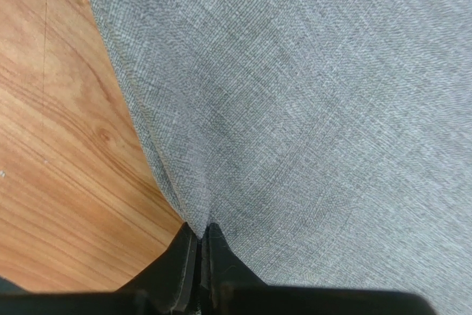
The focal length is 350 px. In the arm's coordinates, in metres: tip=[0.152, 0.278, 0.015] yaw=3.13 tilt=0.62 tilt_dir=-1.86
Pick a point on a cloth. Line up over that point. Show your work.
Cloth: at (339, 117)
Going straight down, the gripper lands at: (196, 229)
Error right in the picture ≈ 0.061 m
Error up in the picture ≈ 0.047 m
Picture right, in the arm's axes = (cos(yaw), sin(yaw)) = (cos(3.13), sin(3.13)) = (-1.000, 0.012)
Picture up, in the arm's axes = (-sin(yaw), cos(yaw)) = (-0.012, -1.000)
Move = error right × picture right + error up × picture up = 0.061 × (-1.000, 0.012) + 0.047 × (-0.012, -1.000) = (-0.062, -0.046) m
New position = tip + move = (0.152, 0.278) + (-0.062, -0.046) = (0.090, 0.232) m
Distance to move = √((-0.062)² + (-0.046)²) = 0.077 m
Already lined up (within 0.02 m)? 0.077 ≥ 0.02, so no
